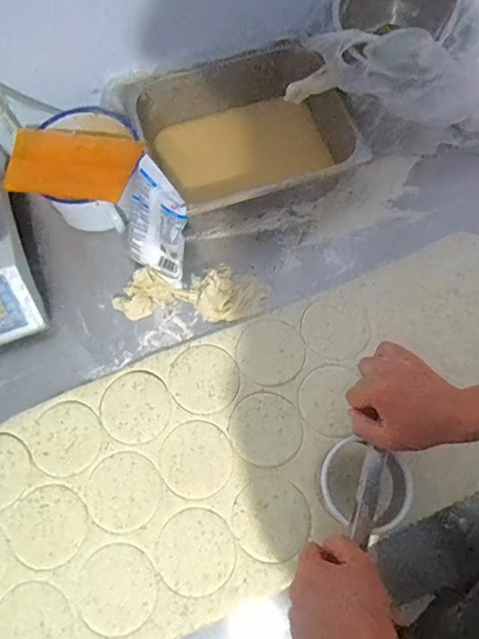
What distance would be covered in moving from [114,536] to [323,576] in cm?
27.4

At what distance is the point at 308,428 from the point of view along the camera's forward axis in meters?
0.612

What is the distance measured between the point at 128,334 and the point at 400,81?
1.749 feet

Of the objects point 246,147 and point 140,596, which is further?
point 246,147

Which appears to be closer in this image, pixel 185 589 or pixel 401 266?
pixel 185 589

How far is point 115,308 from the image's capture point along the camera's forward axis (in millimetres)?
692

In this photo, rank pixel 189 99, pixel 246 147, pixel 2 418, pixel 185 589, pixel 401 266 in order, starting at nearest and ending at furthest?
pixel 185 589, pixel 2 418, pixel 401 266, pixel 189 99, pixel 246 147

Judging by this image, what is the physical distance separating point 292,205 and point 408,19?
34.7cm

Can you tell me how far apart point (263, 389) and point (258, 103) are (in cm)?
54.0

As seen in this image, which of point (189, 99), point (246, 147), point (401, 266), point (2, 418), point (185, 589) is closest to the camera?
point (185, 589)

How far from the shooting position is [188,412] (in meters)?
0.624

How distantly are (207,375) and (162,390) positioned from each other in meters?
0.067

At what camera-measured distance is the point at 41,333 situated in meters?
0.676

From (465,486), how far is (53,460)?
55.5cm

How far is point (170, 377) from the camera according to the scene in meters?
0.647

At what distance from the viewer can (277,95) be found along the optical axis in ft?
2.694

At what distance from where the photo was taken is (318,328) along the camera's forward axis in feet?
2.180

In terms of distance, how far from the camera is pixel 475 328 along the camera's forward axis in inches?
25.80

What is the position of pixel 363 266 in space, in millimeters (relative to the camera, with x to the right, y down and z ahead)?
(197, -85, 711)

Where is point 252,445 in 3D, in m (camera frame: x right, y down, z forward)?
(0.017, 0.170, 0.604)

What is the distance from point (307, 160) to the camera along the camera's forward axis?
94.4cm

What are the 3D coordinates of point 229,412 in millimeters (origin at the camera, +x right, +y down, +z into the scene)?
(-14, 129, 621)

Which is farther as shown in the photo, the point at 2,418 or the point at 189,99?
the point at 189,99
